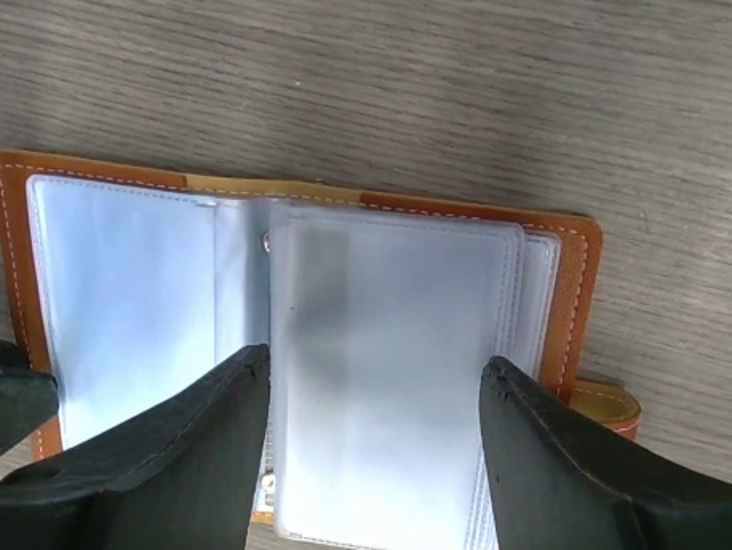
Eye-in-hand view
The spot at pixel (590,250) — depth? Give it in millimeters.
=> 145 mm or so.
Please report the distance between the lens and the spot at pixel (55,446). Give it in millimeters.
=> 193 mm from the camera.
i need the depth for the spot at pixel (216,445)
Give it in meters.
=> That's 0.105 m.
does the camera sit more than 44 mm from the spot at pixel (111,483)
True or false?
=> true
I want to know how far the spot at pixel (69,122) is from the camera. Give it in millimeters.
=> I'd say 165 mm.
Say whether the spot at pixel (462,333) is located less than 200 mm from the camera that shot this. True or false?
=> true
